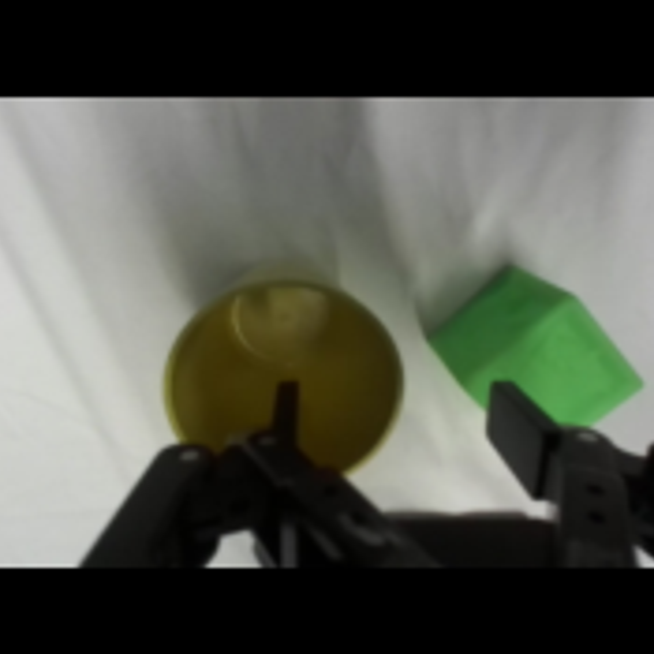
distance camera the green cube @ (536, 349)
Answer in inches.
7.1 in
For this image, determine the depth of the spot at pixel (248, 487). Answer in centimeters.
11.1 cm
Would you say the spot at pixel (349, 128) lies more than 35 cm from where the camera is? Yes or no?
no
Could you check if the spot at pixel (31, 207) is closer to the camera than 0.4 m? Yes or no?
yes
